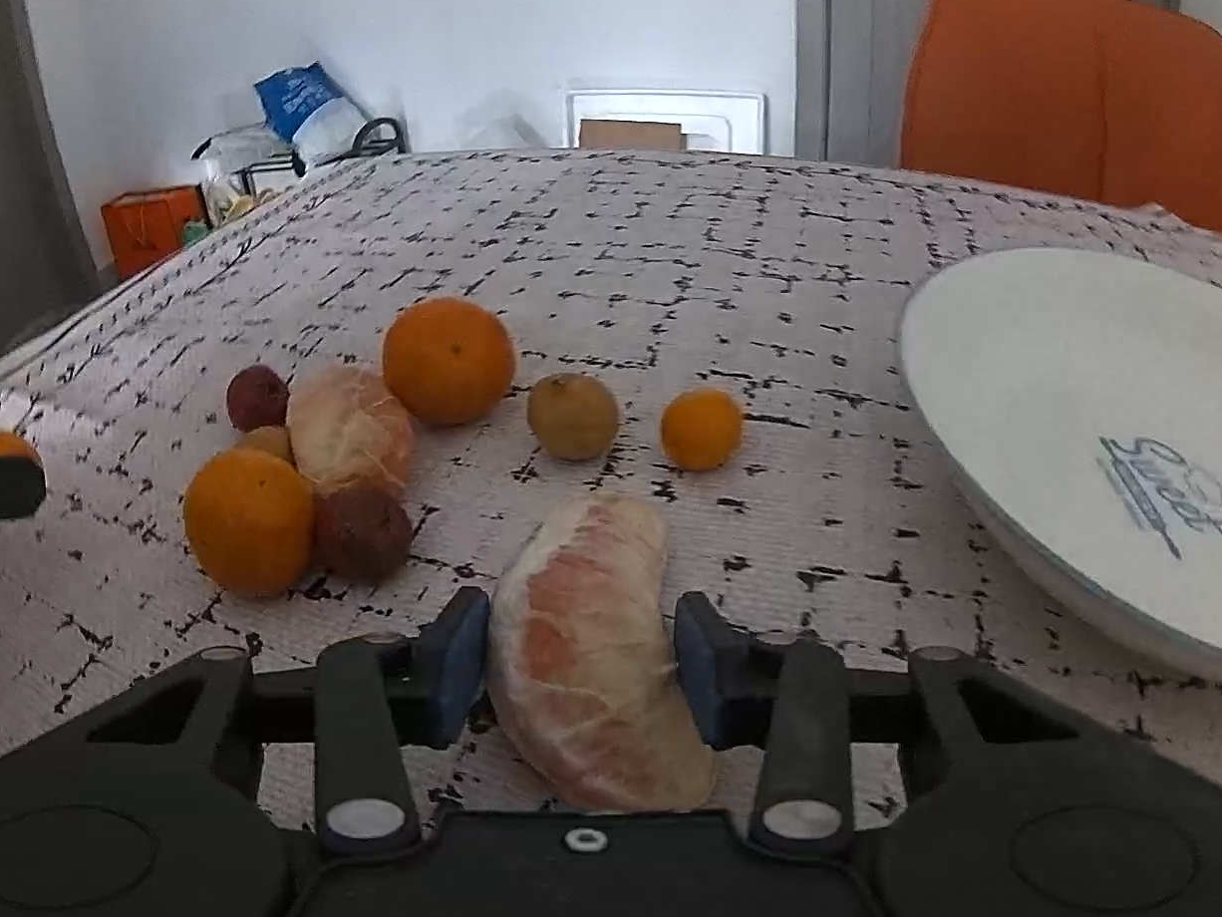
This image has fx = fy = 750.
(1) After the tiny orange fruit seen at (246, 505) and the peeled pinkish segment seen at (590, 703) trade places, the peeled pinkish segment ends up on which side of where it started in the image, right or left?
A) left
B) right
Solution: A
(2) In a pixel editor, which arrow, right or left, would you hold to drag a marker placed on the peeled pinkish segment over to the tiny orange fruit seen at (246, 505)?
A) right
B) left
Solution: B
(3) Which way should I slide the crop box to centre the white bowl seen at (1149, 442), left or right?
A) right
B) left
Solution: A
